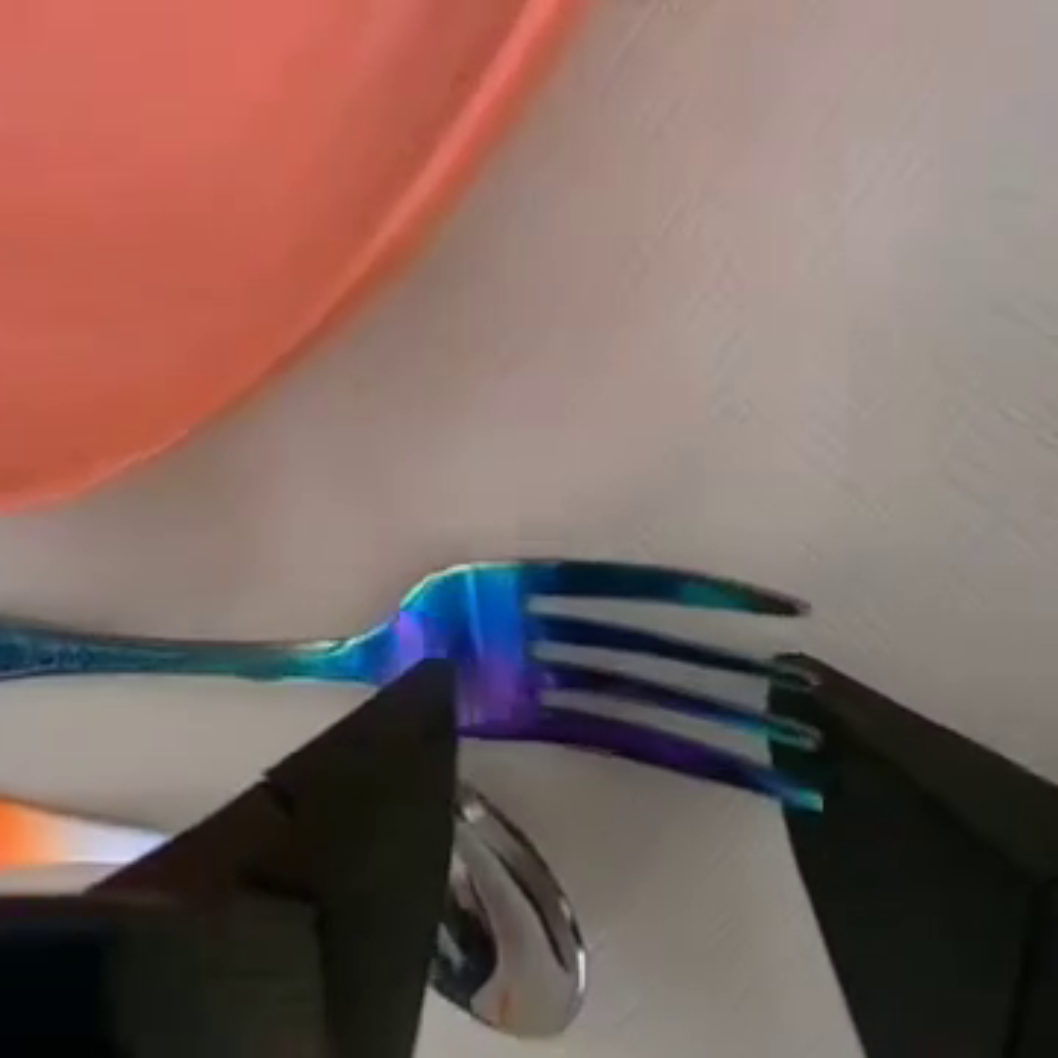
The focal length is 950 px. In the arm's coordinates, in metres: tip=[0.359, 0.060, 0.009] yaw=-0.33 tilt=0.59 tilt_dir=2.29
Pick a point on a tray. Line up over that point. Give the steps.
Tray: at (988, 354)
Going straight down, the gripper lands at: (649, 678)
Error right in the picture ≈ 0.036 m
Error up in the picture ≈ 0.037 m
Picture right, in the arm's axes = (cos(yaw), sin(yaw)) = (cos(-0.33), sin(-0.33)) = (0.946, -0.324)
Picture up, in the arm's axes = (-sin(yaw), cos(yaw)) = (0.324, 0.946)
Move = error right × picture right + error up × picture up = 0.036 × (0.946, -0.324) + 0.037 × (0.324, 0.946) = (0.046, 0.023) m
Target = tip + move = (0.359, 0.060) + (0.046, 0.023) = (0.405, 0.083) m
Distance to move = √(0.046² + 0.023²) = 0.051 m
Lined up before moving (within 0.02 m)? 0.051 ≥ 0.02, so no
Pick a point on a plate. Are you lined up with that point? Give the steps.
Plate: at (19, 207)
Going straight down, the gripper lands at: (649, 678)
Error right in the picture ≈ -0.108 m
Error up in the picture ≈ 0.068 m
Picture right, in the arm's axes = (cos(yaw), sin(yaw)) = (cos(-0.33), sin(-0.33)) = (0.946, -0.324)
Picture up, in the arm's axes = (-sin(yaw), cos(yaw)) = (0.324, 0.946)
Move = error right × picture right + error up × picture up = -0.108 × (0.946, -0.324) + 0.068 × (0.324, 0.946) = (-0.080, 0.099) m
Target = tip + move = (0.359, 0.060) + (-0.080, 0.099) = (0.279, 0.159) m
Distance to move = √((-0.080)² + 0.099²) = 0.127 m
Lined up (within 0.02 m)? 0.127 ≥ 0.02, so no
